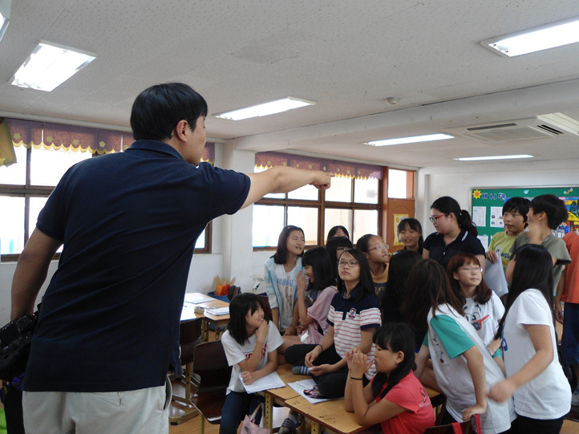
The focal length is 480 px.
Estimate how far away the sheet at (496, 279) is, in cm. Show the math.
Endpoints: (491, 262), (500, 297)
Physical size: about 21.4 cm
Apparent size = sqrt((500 - 491)^2 + (297 - 262)^2) = 36 px
Depth = focal length * physical size / apparent size = 480 * 21.4 / 36 = 285.3 cm
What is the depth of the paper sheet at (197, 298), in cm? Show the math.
Endpoints: (184, 299), (214, 299)
Physical size: about 30.8 cm
Apparent size = 214 - 184 = 30 px
Depth = focal length * physical size / apparent size = 480 * 30.8 / 30 = 492.8 cm
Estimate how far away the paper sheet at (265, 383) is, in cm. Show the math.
Endpoints: (242, 384), (282, 380)
Physical size: about 21.3 cm
Apparent size = sqrt((282 - 242)^2 + (384 - 380)^2) = 40 px
Depth = focal length * physical size / apparent size = 480 * 21.3 / 40 = 255.6 cm
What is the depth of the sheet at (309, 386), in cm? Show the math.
Endpoints: (287, 384), (330, 399)
Physical size: about 23.2 cm
Apparent size = sqrt((330 - 287)^2 + (399 - 384)^2) = 46 px
Depth = focal length * physical size / apparent size = 480 * 23.2 / 46 = 242.1 cm
